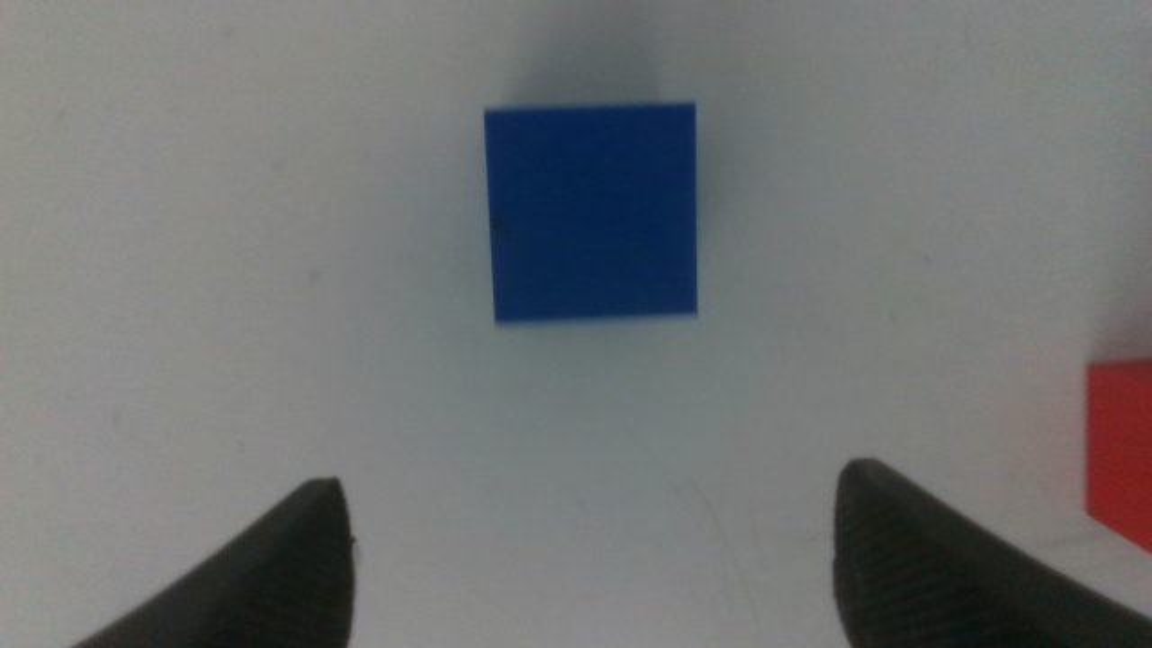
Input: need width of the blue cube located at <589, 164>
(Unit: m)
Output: 0.048 m
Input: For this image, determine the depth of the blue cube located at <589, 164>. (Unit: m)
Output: 0.192 m
